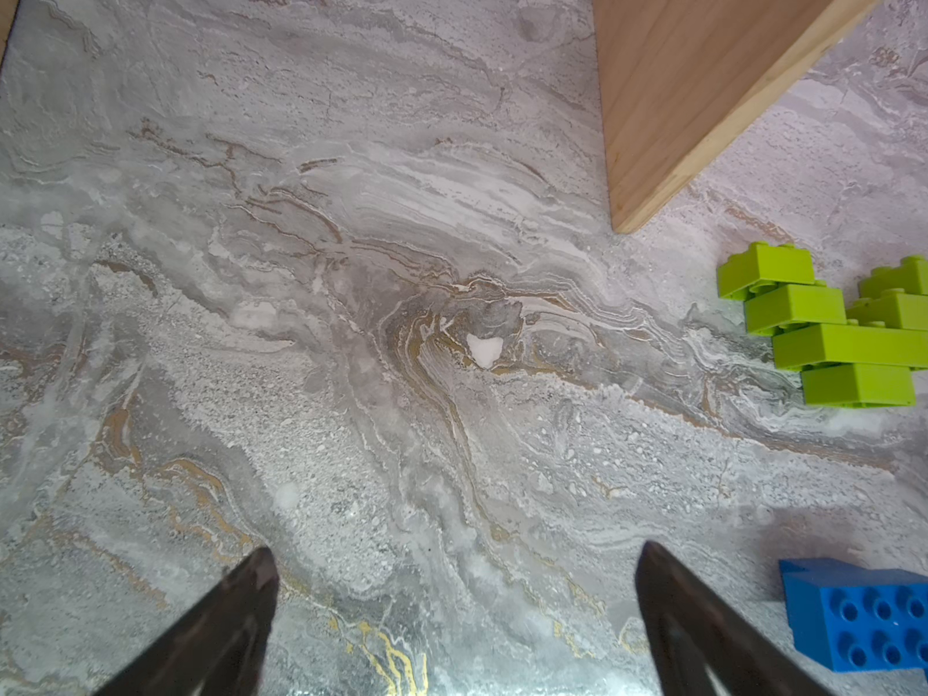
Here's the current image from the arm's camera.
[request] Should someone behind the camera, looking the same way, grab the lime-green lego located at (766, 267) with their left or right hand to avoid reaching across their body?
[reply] right
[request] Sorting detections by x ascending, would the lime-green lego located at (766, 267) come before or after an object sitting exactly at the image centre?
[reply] after
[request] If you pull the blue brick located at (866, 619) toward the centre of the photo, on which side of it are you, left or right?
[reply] left
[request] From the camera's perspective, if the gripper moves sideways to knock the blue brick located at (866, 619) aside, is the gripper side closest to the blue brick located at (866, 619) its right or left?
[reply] right
